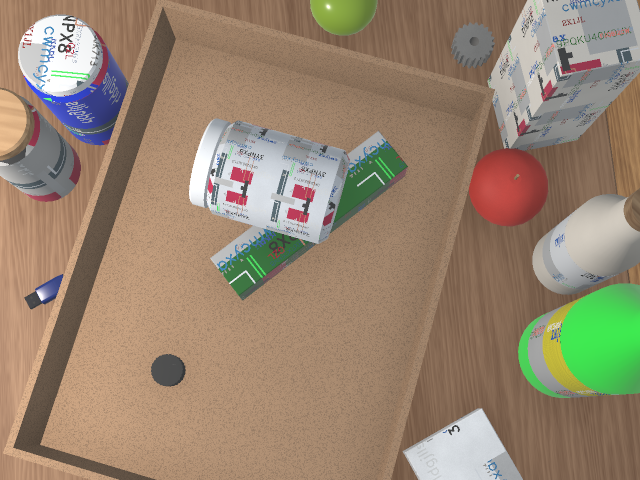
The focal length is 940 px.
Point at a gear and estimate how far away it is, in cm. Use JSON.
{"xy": [478, 42], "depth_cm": 86.6}
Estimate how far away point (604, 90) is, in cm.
72.1
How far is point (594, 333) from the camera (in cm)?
62.7
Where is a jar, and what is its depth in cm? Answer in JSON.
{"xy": [269, 179], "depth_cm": 73.7}
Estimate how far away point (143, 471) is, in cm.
81.0
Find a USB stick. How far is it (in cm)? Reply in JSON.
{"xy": [44, 292], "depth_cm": 83.2}
